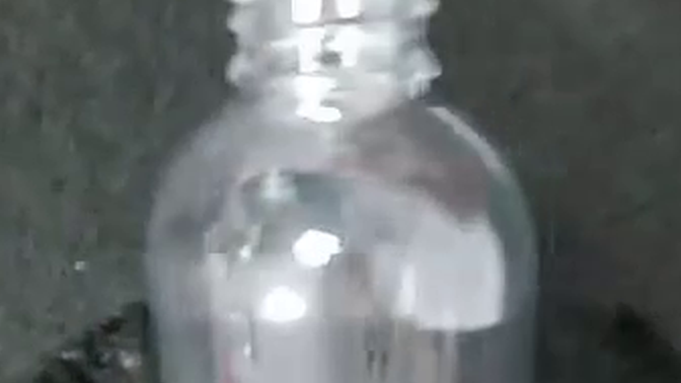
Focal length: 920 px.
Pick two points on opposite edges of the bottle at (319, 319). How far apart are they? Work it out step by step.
Real size: about 4.9 cm
Edge pixels: (155, 319), (532, 319)
Size in the image = 532 - 155 = 377 px
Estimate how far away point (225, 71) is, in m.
0.116
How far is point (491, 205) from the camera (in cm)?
11.5
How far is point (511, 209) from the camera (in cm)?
12.0
